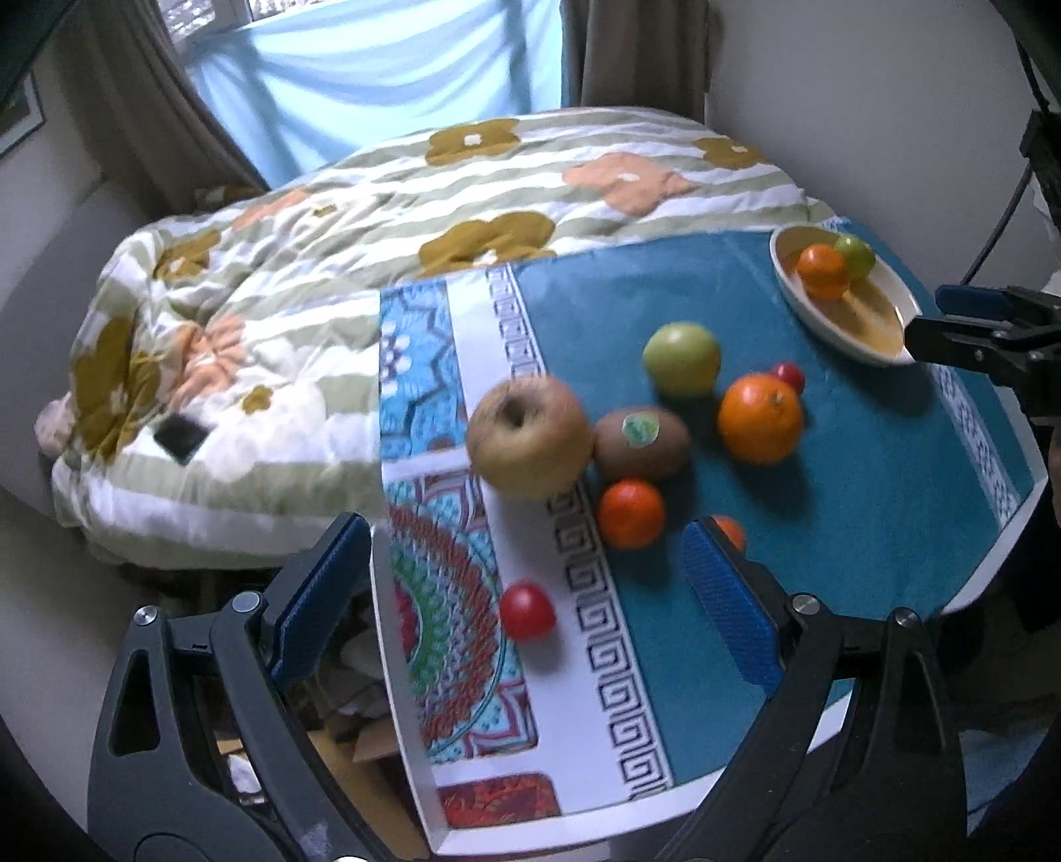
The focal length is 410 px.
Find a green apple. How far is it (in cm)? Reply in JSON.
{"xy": [680, 358], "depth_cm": 25.1}
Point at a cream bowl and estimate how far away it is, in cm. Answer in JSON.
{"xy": [780, 247], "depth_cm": 34.1}
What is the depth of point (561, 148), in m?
0.890
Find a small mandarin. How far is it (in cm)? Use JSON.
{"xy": [628, 514], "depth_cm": 21.2}
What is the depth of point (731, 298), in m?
0.333
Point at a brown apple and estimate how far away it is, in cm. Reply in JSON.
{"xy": [528, 437], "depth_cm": 20.7}
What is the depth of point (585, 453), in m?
0.222
